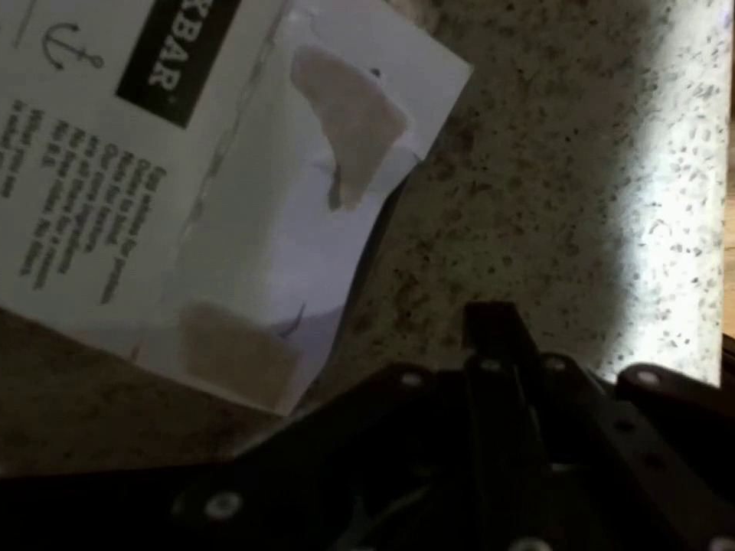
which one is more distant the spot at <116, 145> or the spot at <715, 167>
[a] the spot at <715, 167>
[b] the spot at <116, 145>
a
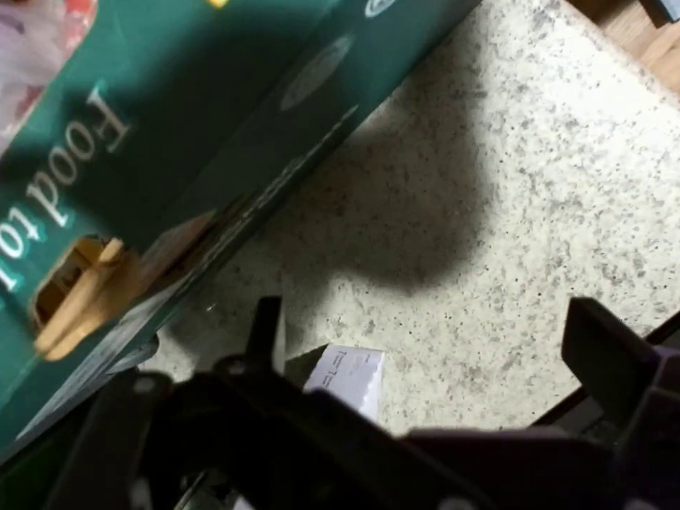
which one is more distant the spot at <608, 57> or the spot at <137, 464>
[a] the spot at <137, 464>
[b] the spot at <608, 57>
b
